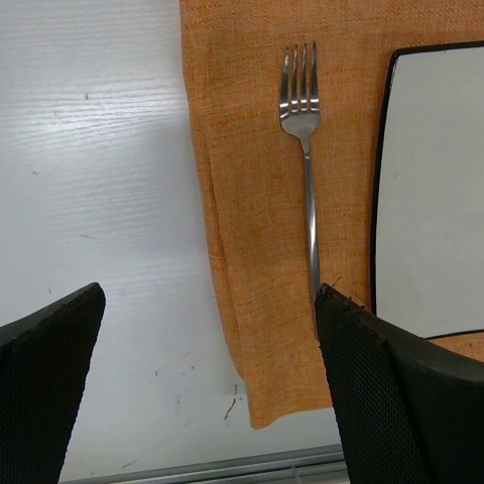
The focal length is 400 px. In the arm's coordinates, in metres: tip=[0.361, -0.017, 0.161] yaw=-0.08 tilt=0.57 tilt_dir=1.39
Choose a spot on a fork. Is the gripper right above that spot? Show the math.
Fork: pixel (307, 150)
Spot straight below the gripper: (202, 209)
Error right in the picture ~ 0.071 m
Error up in the picture ~ 0.041 m
Picture right, in the arm's axes = (cos(yaw), sin(yaw)) = (cos(-0.08), sin(-0.08)) = (0.997, -0.080)
Picture up, in the arm's axes = (-sin(yaw), cos(yaw)) = (0.080, 0.997)
Move = error right * picture right + error up * picture up = 0.071 * (0.997, -0.080) + 0.041 * (0.080, 0.997) = (0.074, 0.035) m
Target = tip + move = (0.361, -0.017) + (0.074, 0.035) = (0.435, 0.018) m
Distance to move = sqrt(0.074**2 + 0.035**2) = 0.082 m
Lined up (within 0.02 m)? 0.082 >= 0.02, so no
